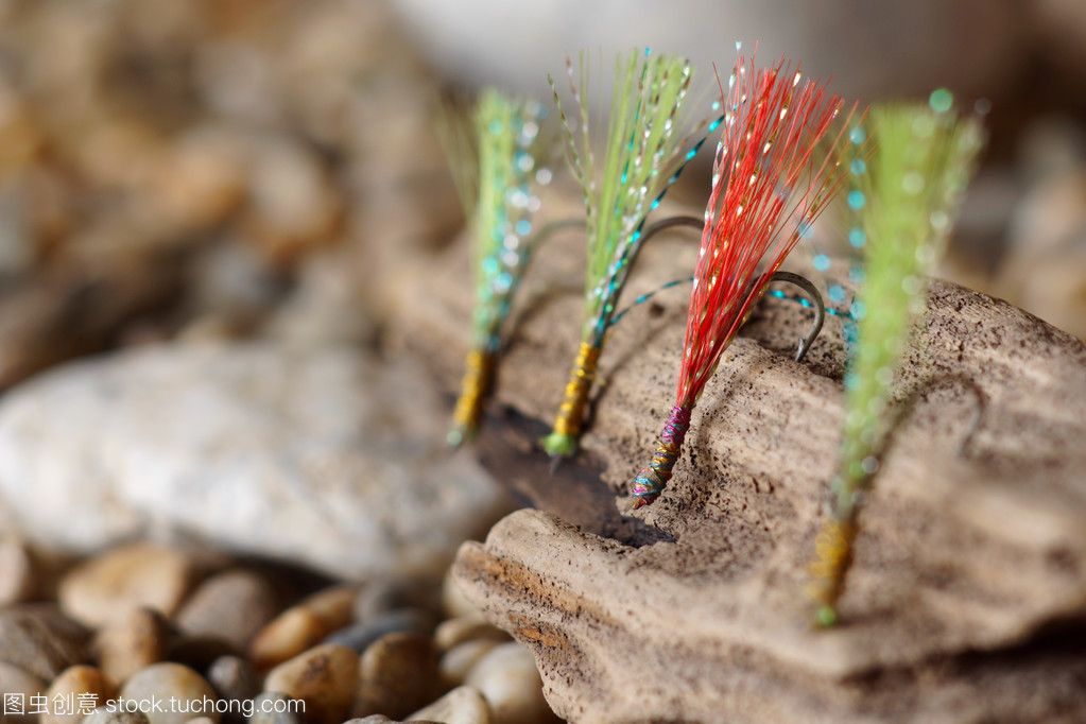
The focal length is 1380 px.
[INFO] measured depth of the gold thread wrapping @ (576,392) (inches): 6.1
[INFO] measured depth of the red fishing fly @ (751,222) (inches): 5.5
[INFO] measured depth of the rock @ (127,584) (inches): 6.9
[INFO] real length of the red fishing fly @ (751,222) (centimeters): 4.6
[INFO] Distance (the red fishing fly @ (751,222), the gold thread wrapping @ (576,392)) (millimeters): 28
